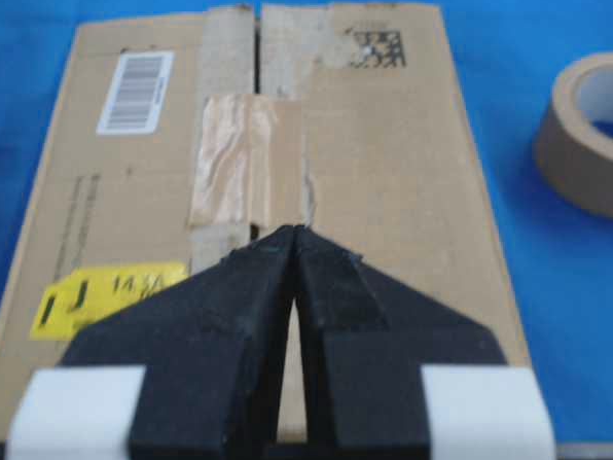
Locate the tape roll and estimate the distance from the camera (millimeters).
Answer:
[589, 133], 379 millimeters

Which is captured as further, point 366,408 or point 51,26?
point 51,26

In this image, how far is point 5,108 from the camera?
1.503 feet

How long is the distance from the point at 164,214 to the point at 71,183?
0.047 metres

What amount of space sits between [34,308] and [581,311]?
276 mm

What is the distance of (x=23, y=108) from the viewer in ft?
1.502

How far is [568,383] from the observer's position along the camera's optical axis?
12.99 inches

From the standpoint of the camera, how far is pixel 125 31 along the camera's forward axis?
1.155ft

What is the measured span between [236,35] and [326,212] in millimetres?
131

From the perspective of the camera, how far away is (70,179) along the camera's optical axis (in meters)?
0.282

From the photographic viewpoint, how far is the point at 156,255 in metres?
0.254

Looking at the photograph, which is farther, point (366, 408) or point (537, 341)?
point (537, 341)

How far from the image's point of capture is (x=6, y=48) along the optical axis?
1.643 ft

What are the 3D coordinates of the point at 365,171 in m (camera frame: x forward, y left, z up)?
(0.287, -0.026, 0.026)

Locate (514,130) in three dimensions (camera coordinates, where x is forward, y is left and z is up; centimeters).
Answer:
(45.4, -14.4, 6.9)

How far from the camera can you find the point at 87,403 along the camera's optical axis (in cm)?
6.4

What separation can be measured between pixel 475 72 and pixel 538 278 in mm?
193

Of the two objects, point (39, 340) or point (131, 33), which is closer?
point (39, 340)
